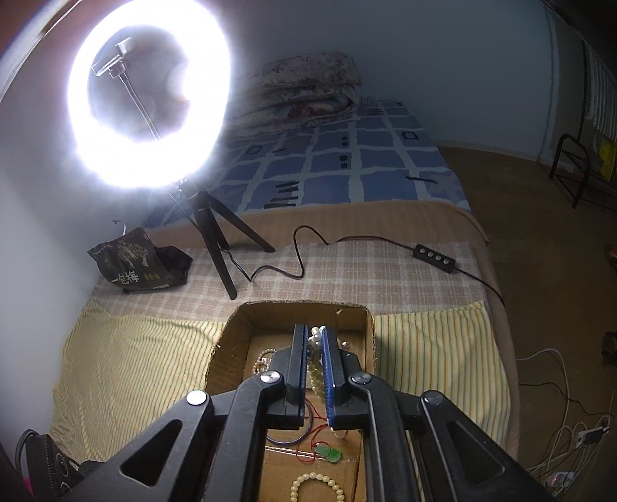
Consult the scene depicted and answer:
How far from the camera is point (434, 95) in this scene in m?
0.995

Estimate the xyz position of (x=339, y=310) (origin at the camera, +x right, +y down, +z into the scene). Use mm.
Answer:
(32, 47, 261)

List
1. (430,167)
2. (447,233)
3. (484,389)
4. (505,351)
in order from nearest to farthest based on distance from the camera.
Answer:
(484,389) < (505,351) < (447,233) < (430,167)

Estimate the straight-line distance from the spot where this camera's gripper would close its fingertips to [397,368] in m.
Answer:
0.182

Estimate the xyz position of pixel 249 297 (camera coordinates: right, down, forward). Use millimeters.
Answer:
(-99, 47, 377)

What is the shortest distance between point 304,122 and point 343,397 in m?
1.042

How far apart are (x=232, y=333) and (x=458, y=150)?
161.9 centimetres

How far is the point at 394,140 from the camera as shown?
2.245ft

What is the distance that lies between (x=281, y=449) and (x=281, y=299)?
218 millimetres

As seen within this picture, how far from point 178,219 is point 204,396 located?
702 mm

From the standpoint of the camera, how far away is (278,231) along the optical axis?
0.460 metres

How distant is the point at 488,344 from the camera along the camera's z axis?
0.757ft

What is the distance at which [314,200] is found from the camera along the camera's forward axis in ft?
1.723

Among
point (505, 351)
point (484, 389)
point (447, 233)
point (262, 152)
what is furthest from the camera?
point (262, 152)

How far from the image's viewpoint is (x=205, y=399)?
63mm

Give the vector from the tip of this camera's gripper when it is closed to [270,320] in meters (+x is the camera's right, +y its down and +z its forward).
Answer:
(-0.054, 0.032, 0.175)

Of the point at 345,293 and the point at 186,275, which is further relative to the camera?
the point at 186,275

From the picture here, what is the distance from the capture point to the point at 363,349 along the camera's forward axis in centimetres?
27.5

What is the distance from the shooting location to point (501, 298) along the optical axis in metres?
0.282

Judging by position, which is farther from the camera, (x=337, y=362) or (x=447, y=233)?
(x=447, y=233)

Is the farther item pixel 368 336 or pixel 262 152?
pixel 262 152

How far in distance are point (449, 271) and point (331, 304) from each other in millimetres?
199

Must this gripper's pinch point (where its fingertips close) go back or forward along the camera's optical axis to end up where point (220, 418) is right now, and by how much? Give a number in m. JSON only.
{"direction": "back", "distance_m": 0.066}

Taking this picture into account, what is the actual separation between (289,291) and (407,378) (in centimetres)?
21.3

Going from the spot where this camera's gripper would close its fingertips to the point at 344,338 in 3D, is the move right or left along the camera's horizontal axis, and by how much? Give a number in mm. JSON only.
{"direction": "right", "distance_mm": 42}

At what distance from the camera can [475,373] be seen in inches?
8.48

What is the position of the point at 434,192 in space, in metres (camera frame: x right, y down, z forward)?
(0.281, -0.172, 0.465)
